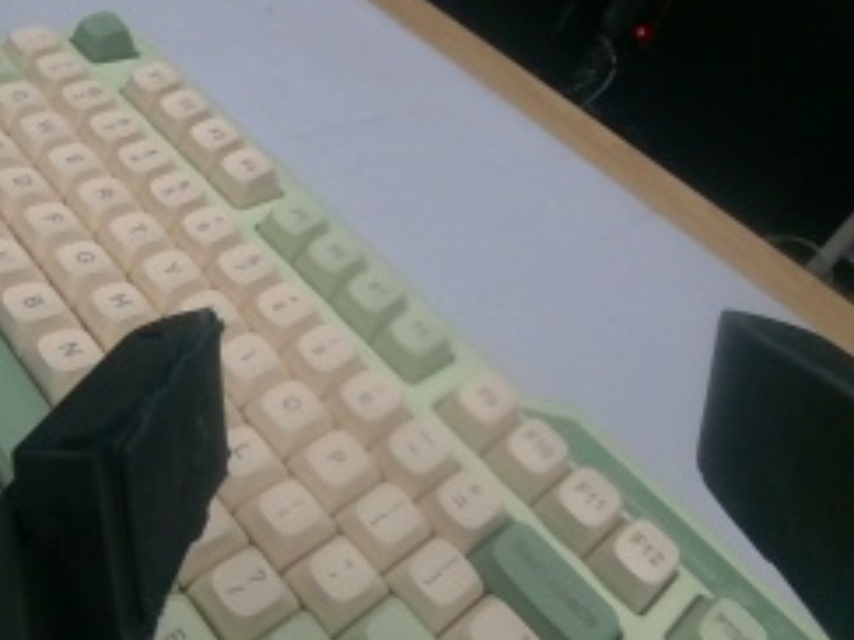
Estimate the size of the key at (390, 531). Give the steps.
Physical span ≈ 1.6 cm
Edge pixels: (364, 497), (405, 550)
Span in the image = √((405 - 364)² + (550 - 497)²) = 67 px
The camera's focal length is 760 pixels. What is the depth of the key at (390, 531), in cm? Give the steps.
Depth = focal length · physical span / span in the image = 760 · 1.6 / 67 = 18.1 cm
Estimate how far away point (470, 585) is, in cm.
17.5
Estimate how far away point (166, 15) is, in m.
0.39
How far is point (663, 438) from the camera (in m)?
0.28
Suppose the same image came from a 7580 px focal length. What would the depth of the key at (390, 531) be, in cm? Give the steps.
Depth = focal length · physical span / span in the image = 7580 · 1.6 / 67 = 181.0 cm
